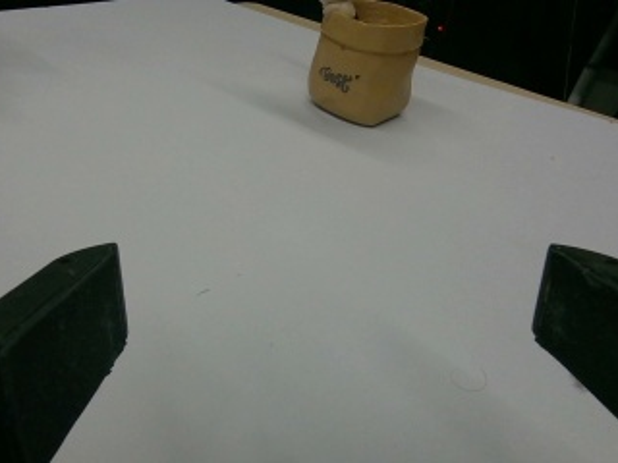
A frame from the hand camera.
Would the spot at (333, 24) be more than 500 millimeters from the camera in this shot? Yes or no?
no
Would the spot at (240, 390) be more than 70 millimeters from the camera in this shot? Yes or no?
yes
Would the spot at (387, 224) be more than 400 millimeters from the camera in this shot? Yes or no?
no
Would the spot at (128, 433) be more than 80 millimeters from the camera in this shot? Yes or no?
yes
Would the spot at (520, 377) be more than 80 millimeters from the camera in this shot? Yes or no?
yes
